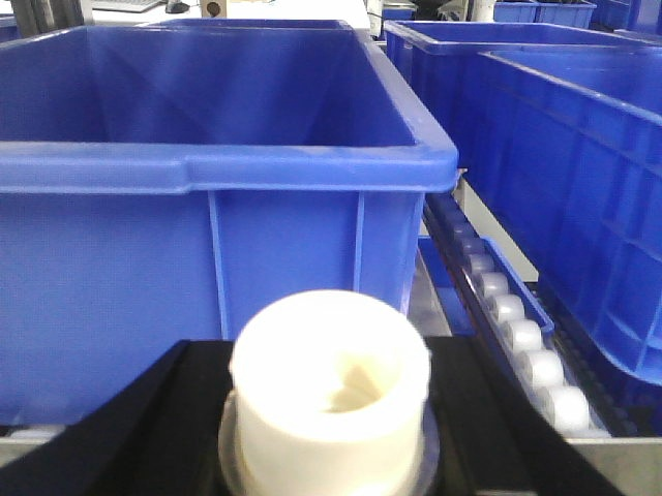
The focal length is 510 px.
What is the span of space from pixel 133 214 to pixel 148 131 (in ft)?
1.50

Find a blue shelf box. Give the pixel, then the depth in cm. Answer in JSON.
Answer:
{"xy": [207, 165], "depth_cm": 20.8}

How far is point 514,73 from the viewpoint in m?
0.48

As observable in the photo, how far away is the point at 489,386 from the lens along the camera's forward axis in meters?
0.09

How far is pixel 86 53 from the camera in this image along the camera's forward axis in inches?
22.88

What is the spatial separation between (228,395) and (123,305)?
0.19 meters

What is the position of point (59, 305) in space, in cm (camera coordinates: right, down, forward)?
(-13.0, 4.0, 25.8)

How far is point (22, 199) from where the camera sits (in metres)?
0.22

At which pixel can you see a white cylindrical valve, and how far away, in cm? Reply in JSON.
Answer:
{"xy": [328, 389], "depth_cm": 9.2}

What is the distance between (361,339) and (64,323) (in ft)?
0.73

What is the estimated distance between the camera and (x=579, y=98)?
0.37 m

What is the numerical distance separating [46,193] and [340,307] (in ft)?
0.58

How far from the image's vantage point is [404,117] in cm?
26.4

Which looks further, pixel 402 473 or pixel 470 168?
pixel 470 168

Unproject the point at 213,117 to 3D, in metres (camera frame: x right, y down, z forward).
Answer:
(-0.135, -0.138, 0.654)

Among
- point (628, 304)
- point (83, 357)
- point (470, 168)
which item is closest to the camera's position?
point (83, 357)

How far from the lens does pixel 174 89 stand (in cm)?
63.3

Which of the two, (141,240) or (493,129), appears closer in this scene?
(141,240)

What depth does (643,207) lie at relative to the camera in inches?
12.17
